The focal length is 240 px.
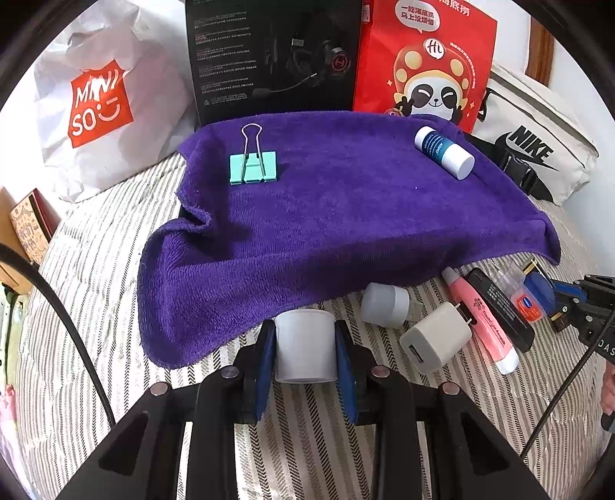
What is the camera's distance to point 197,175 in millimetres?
156

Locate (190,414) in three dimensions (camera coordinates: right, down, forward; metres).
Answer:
(-0.040, 0.052, 0.065)

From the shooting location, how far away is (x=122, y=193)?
209 millimetres

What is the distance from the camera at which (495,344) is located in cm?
10.7

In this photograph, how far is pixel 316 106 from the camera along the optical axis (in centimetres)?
26.1

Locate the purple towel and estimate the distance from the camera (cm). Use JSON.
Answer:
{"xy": [346, 216], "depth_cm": 17.2}

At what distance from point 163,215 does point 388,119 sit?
10.95 inches

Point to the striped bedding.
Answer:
(95, 307)

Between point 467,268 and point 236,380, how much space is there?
17.3 cm

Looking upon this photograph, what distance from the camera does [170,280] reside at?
0.101 m

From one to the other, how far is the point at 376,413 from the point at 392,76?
0.344 metres

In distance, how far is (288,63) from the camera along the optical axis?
205mm

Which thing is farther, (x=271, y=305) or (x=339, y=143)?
(x=339, y=143)

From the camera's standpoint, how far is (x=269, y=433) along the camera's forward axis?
94mm

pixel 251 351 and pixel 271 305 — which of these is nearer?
pixel 251 351

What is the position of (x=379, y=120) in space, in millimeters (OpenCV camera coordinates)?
(94, -181, 242)

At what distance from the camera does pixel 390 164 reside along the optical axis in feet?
0.731

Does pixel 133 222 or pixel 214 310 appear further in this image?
pixel 133 222

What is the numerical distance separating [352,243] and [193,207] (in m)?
0.096

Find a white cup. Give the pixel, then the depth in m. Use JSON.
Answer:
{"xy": [304, 346], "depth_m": 0.102}
